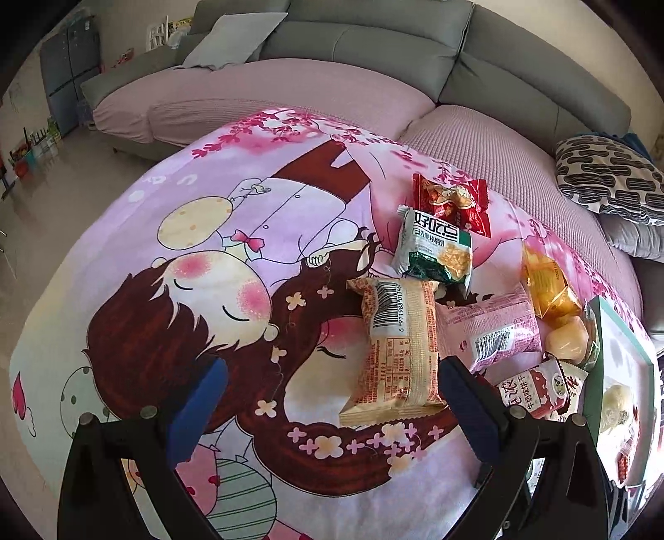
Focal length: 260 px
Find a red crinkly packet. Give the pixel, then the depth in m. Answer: (457, 204), 0.20 m
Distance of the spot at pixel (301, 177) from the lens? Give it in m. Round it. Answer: 0.23
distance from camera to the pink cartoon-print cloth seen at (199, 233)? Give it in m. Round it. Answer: 0.18
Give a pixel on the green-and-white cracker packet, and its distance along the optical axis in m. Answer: (436, 245), 0.19 m
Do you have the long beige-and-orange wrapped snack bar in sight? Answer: Yes.
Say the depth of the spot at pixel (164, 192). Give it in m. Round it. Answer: 0.20
